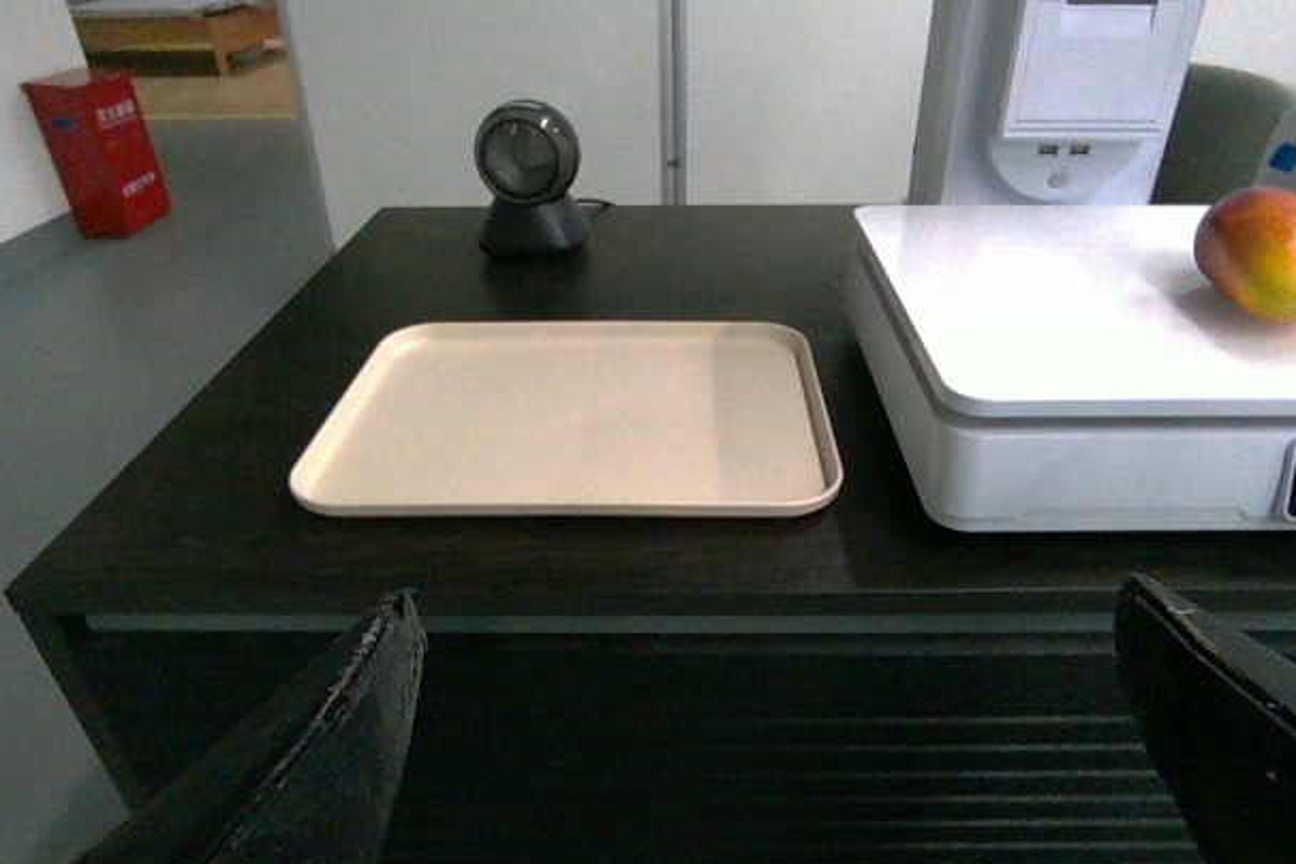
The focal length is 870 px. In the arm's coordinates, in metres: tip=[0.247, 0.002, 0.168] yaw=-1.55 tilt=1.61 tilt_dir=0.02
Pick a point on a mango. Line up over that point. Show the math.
Mango: pixel (1271, 253)
Going straight down, the gripper lands: below the image
Gap right in the image ~ 0.279 m
Gap up in the image ~ 0.329 m
Image right, in the arm's axes = (cos(yaw), sin(yaw)) = (cos(-1.55), sin(-1.55)) = (0.021, -1.000)
Image up, in the arm's axes = (-sin(yaw), cos(yaw)) = (1.000, 0.021)
Move = gap right * image right + gap up * image up = 0.279 * (0.021, -1.000) + 0.329 * (1.000, 0.021) = (0.335, -0.272) m
Target = tip + move = (0.247, 0.002) + (0.335, -0.272) = (0.582, -0.270) m
Distance to move = sqrt(0.335**2 + (-0.272)**2) = 0.432 m
Lined up already (within 0.02 m)? 0.432 >= 0.02, so no
